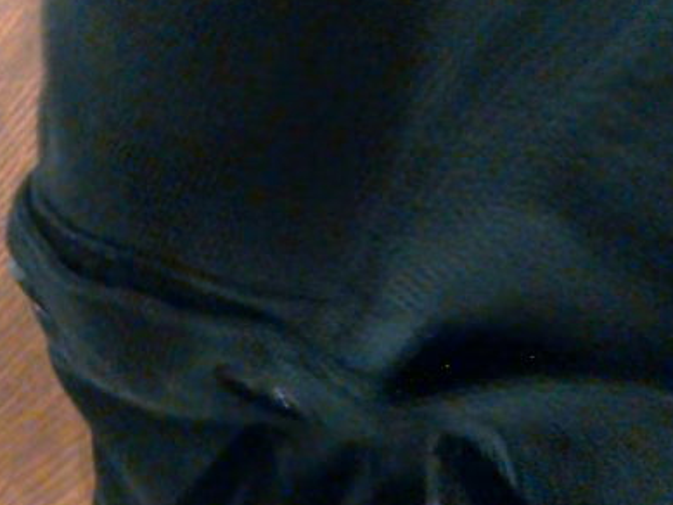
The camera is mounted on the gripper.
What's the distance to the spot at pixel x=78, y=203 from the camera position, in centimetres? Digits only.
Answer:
15.5
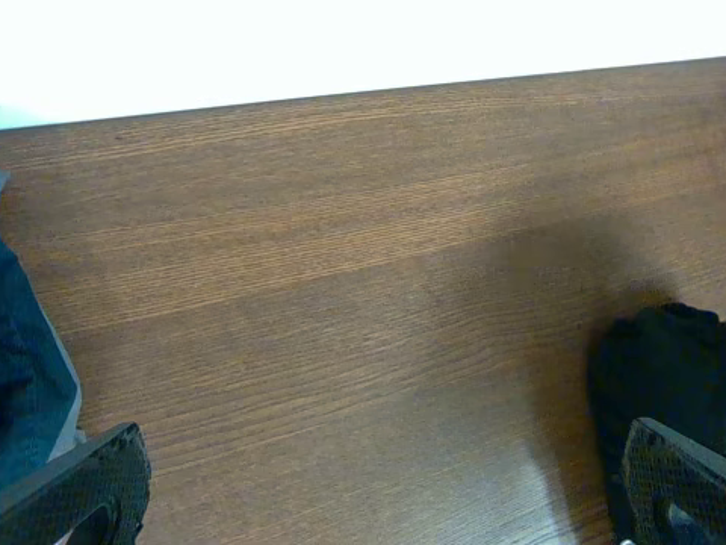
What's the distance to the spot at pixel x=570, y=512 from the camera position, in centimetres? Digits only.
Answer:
38.8
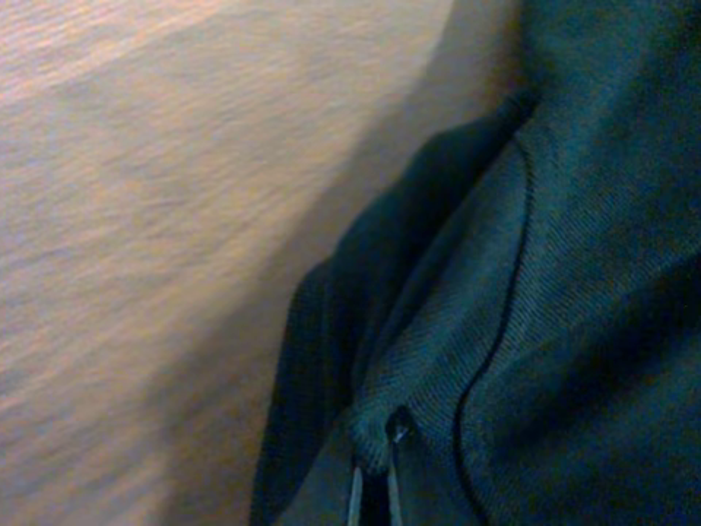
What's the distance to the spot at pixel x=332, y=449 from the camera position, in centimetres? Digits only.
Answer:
7.5
